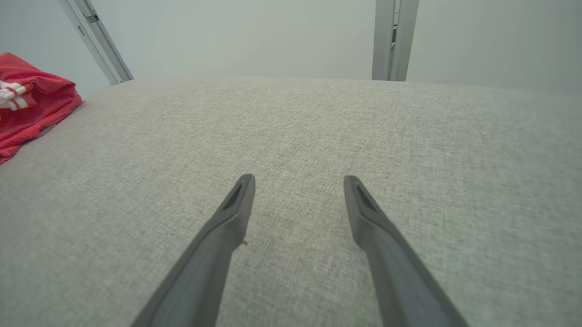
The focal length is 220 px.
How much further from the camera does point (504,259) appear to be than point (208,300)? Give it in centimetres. 2.2cm.
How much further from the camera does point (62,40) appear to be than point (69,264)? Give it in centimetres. 61.1cm.
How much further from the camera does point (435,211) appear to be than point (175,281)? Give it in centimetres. 4.6cm.
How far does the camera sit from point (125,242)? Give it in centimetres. The camera is 12.7cm from point (125,242).
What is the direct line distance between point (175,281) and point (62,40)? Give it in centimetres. About 110.9cm, straight-line.
